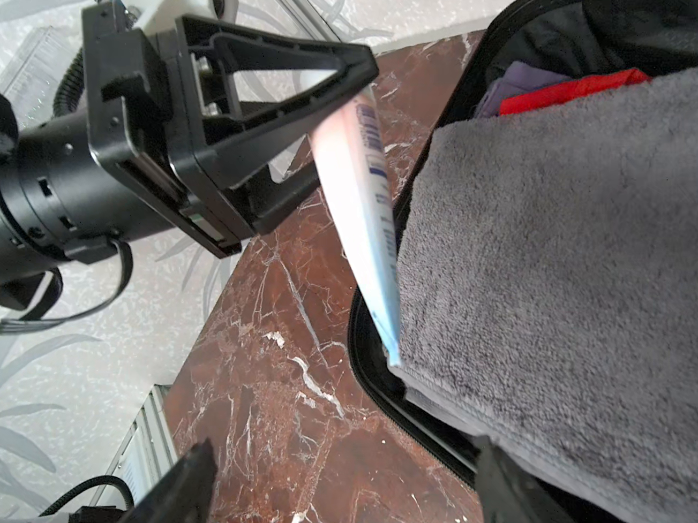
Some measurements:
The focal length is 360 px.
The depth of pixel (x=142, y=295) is 66 centimetres.
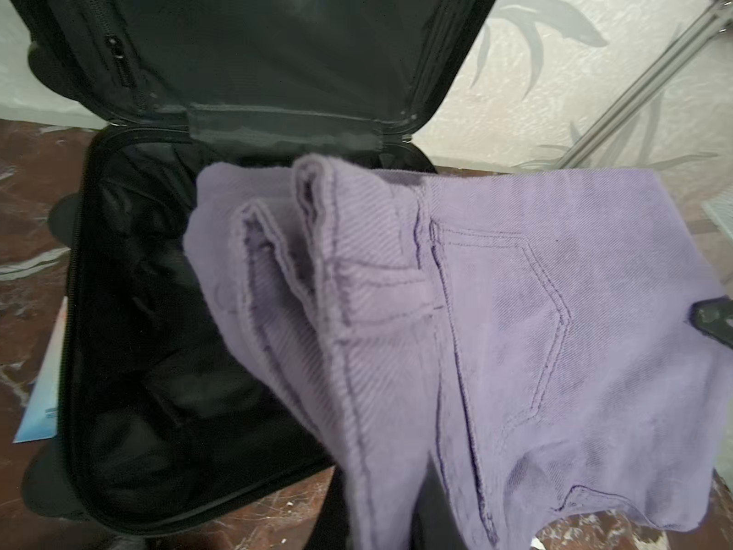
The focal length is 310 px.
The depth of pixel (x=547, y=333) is 19 centimetres.
